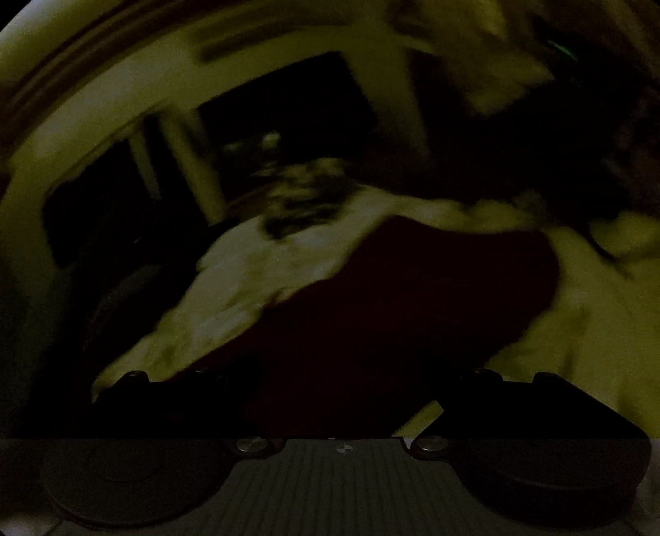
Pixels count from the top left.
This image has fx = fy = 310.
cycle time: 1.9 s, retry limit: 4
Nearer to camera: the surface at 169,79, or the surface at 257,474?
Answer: The surface at 257,474.
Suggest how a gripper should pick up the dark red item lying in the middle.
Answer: Pinch an edge and lift slowly
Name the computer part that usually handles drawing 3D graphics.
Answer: The graphics card (GPU)
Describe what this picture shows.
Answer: A dim, tilted view of a room shows a dark red item lying on crumpled pale fabric, with dark rectangular shapes on the wall behind and a gripper along the bottom edge.
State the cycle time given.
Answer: The cycle time is 1.9 s.
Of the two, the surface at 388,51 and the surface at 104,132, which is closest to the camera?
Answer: The surface at 104,132.
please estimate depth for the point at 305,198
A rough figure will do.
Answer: 0.8 m.
